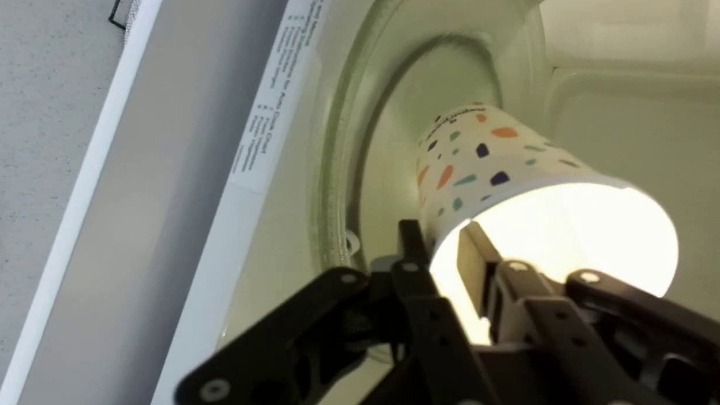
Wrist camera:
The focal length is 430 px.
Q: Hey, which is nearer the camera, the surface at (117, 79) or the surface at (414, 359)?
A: Checking the surface at (117, 79) against the surface at (414, 359), the one with less depth is the surface at (414, 359).
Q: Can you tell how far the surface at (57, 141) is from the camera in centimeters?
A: The camera is separated from the surface at (57, 141) by 59.2 centimeters.
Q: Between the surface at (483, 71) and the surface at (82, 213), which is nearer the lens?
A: Between the surface at (483, 71) and the surface at (82, 213), the nearer to the camera turns out to be the surface at (82, 213).
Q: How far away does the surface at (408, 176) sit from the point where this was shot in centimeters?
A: The camera sees the surface at (408, 176) at a depth of 24.9 centimeters.
